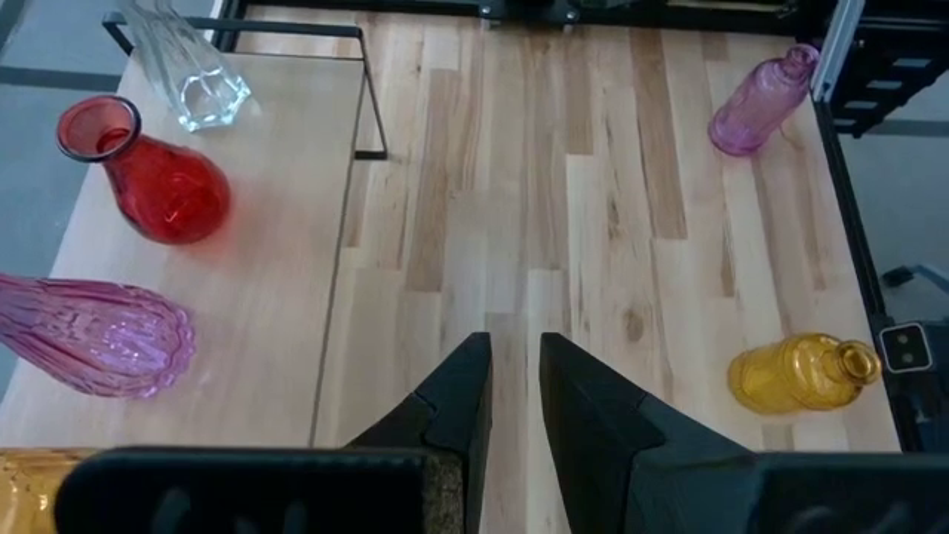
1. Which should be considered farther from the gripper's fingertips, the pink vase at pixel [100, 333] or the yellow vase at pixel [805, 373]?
the yellow vase
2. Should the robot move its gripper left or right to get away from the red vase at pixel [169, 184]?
right
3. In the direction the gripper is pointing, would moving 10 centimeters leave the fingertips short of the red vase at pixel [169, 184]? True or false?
true
